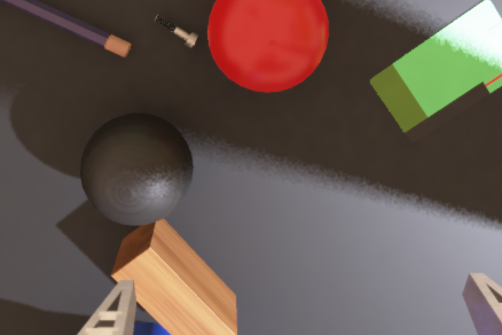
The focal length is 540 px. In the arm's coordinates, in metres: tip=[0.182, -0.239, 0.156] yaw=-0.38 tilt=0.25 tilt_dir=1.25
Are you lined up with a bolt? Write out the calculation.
Bolt: at (179, 31)
Where the gripper would land: (256, 89)
Error right in the picture ~ -0.048 m
Error up in the picture ~ 0.039 m
Picture right, in the arm's axes = (cos(yaw), sin(yaw)) = (cos(-0.38), sin(-0.38)) = (0.929, -0.371)
Picture up, in the arm's axes = (-sin(yaw), cos(yaw)) = (0.371, 0.929)
Move = error right * picture right + error up * picture up = -0.048 * (0.929, -0.371) + 0.039 * (0.371, 0.929) = (-0.030, 0.054) m
New position = tip + move = (0.182, -0.239) + (-0.030, 0.054) = (0.152, -0.185) m
Distance to move = sqrt((-0.030)**2 + 0.054**2) = 0.062 m
Lined up (within 0.02 m)? 0.062 >= 0.02, so no
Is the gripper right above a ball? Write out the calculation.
Ball: at (267, 31)
Where the gripper would land: (256, 89)
Error right in the picture ~ 0.001 m
Error up in the picture ~ 0.049 m
Picture right, in the arm's axes = (cos(yaw), sin(yaw)) = (cos(-0.38), sin(-0.38)) = (0.929, -0.371)
Picture up, in the arm's axes = (-sin(yaw), cos(yaw)) = (0.371, 0.929)
Move = error right * picture right + error up * picture up = 0.001 * (0.929, -0.371) + 0.049 * (0.371, 0.929) = (0.019, 0.045) m
New position = tip + move = (0.182, -0.239) + (0.019, 0.045) = (0.201, -0.194) m
Distance to move = sqrt(0.019**2 + 0.045**2) = 0.049 m
Lined up (within 0.02 m)? 0.049 >= 0.02, so no
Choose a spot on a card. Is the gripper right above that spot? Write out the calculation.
Card: at (449, 71)
Where the gripper would land: (256, 89)
Error right in the picture ~ 0.122 m
Error up in the picture ~ 0.012 m
Picture right, in the arm's axes = (cos(yaw), sin(yaw)) = (cos(-0.38), sin(-0.38)) = (0.929, -0.371)
Picture up, in the arm's axes = (-sin(yaw), cos(yaw)) = (0.371, 0.929)
Move = error right * picture right + error up * picture up = 0.122 * (0.929, -0.371) + 0.012 * (0.371, 0.929) = (0.118, -0.034) m
New position = tip + move = (0.182, -0.239) + (0.118, -0.034) = (0.300, -0.273) m
Distance to move = sqrt(0.118**2 + (-0.034)**2) = 0.123 m
Lined up (within 0.02 m)? 0.123 >= 0.02, so no
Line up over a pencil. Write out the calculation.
Pencil: at (18, 0)
Where the gripper would land: (256, 89)
Error right in the picture ~ -0.141 m
Error up in the picture ~ 0.058 m
Picture right, in the arm's axes = (cos(yaw), sin(yaw)) = (cos(-0.38), sin(-0.38)) = (0.929, -0.371)
Picture up, in the arm's axes = (-sin(yaw), cos(yaw)) = (0.371, 0.929)
Move = error right * picture right + error up * picture up = -0.141 * (0.929, -0.371) + 0.058 * (0.371, 0.929) = (-0.109, 0.106) m
New position = tip + move = (0.182, -0.239) + (-0.109, 0.106) = (0.073, -0.133) m
Distance to move = sqrt((-0.109)**2 + 0.106**2) = 0.152 m
Already lined up (within 0.02 m)? 0.152 >= 0.02, so no
